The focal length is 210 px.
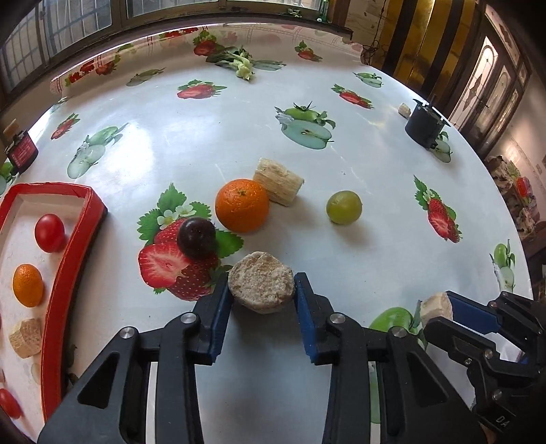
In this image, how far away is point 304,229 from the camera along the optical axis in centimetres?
15.3

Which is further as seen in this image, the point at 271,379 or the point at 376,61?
the point at 376,61

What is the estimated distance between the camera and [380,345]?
2.50 inches

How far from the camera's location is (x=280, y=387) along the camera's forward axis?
96 mm

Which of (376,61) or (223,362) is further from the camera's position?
(376,61)

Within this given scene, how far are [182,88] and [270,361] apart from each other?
1.190ft

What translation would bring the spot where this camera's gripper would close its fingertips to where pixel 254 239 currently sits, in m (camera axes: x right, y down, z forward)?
(-0.006, -0.024, 0.015)

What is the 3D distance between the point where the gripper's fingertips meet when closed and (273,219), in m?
0.046

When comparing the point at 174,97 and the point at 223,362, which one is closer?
the point at 223,362

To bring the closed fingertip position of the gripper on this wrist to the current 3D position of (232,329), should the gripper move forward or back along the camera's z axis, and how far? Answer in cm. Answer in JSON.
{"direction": "back", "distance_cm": 1.8}

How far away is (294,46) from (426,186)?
1.636ft

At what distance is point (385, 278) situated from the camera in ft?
0.450

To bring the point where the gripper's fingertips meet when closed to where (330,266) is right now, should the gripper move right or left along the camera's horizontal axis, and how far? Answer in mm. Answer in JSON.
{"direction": "right", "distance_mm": 48}

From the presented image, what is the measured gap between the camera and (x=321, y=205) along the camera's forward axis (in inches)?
6.55

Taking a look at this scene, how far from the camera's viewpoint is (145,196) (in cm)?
15.5

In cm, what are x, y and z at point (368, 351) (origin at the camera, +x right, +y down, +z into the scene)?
(4.1, 4.9, 6.3)

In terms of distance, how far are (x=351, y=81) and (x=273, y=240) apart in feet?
1.444

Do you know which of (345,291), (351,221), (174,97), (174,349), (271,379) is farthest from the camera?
(174,97)

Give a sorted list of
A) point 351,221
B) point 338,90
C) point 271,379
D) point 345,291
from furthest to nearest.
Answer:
point 338,90, point 351,221, point 345,291, point 271,379

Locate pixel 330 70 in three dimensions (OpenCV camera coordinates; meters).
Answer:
(0.162, -0.367, 0.386)

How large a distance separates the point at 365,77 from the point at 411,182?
1.283 feet

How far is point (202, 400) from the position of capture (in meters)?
0.087

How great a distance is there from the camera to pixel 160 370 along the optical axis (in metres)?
0.049

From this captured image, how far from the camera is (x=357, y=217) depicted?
0.149m

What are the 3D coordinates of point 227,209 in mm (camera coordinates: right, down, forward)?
(-21, -9, 128)

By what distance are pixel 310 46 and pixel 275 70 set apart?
0.242 metres

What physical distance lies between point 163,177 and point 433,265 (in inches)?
10.24
